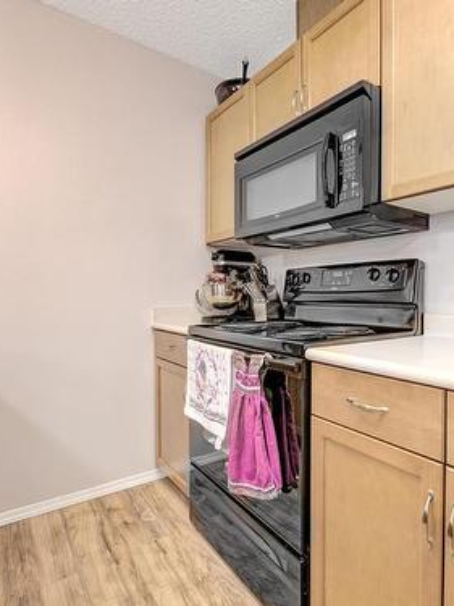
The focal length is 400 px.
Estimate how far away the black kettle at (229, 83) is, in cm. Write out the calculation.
Edges: (215, 99), (249, 66)
Physical size ≈ 26.2 cm
Size in the image = √((249 - 215)² + (99 - 66)²) = 47 px
Distance = focal length · physical size / size in the image = 400 · 26.2 / 47 = 223.0 cm
